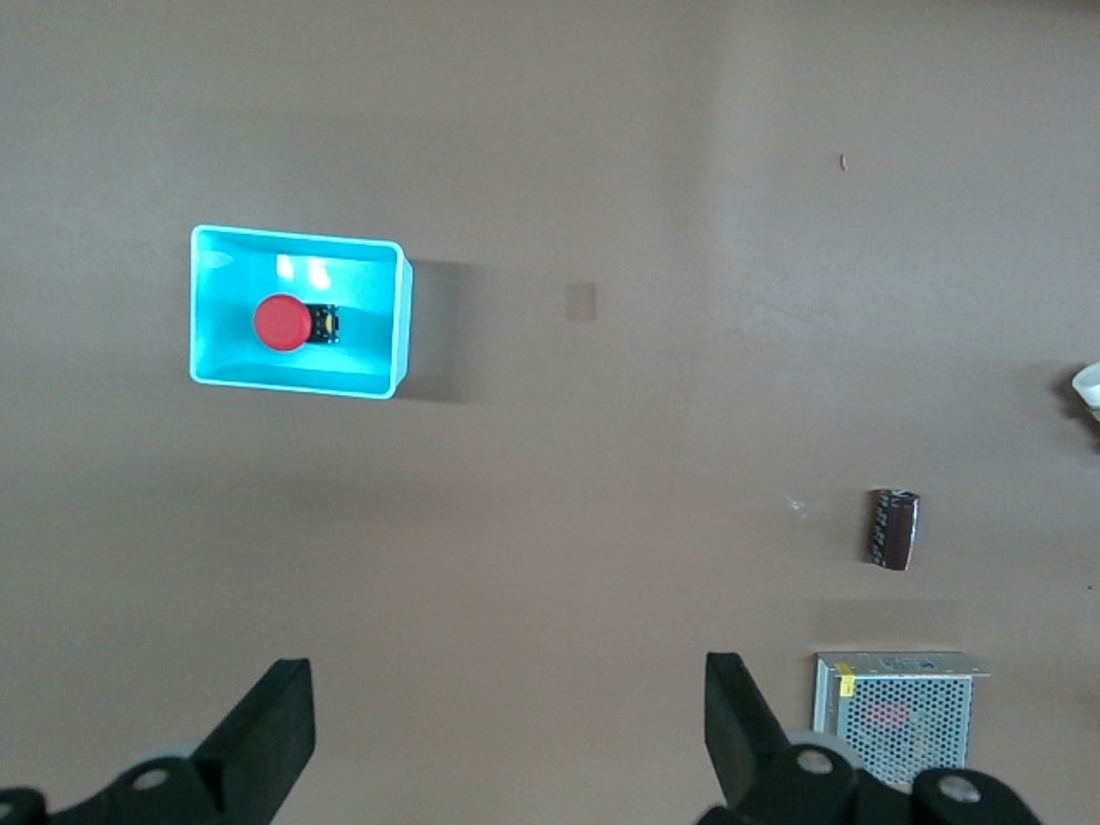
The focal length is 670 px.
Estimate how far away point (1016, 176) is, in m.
0.518
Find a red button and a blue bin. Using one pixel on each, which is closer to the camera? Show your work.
Red button: at (284, 325), depth: about 45.1 cm
Blue bin: at (243, 267), depth: about 51.2 cm
Compare the depths: 45.1 < 51.2
Closer to the camera: red button
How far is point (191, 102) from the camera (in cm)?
50.7
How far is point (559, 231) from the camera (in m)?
0.523
